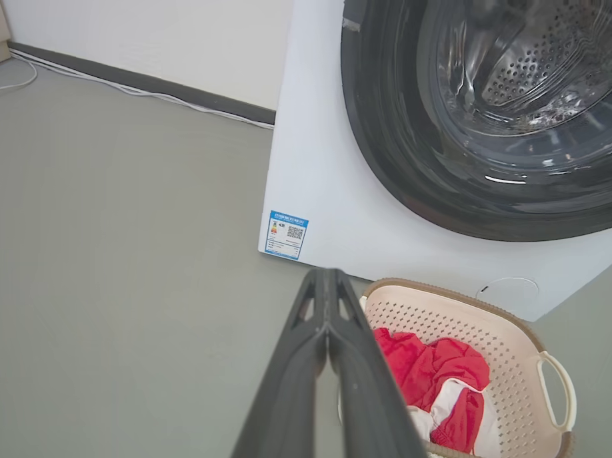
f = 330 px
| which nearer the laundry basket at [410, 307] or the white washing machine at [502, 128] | white washing machine |
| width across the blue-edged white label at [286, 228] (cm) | 6 |
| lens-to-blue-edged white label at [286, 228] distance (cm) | 56 |
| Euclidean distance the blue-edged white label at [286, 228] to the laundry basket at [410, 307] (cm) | 24 |
